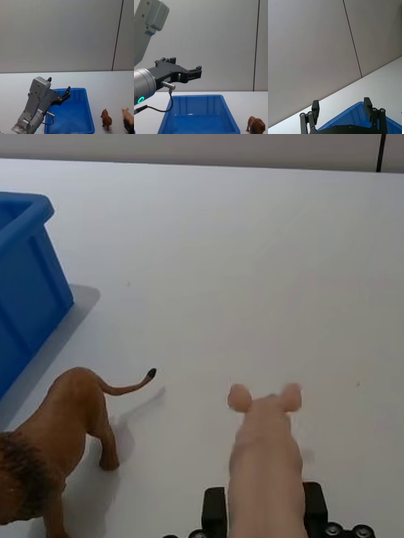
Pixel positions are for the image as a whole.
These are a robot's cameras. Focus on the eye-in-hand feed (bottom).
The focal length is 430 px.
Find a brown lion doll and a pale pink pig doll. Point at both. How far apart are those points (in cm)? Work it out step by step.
Brown lion doll: pixel (27, 453), depth ≈ 15.1 cm
Pale pink pig doll: pixel (262, 477), depth ≈ 16.0 cm
Offset across the image ≈ 8.4 cm
Depth offset = 16.0 - 15.1 = 0.9 cm
Distance = √(offset across the image² + depth offset²) = √(8.4² + 0.9²) = 8.4 cm
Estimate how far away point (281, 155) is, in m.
0.443
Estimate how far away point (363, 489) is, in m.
0.200
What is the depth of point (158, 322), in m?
0.291
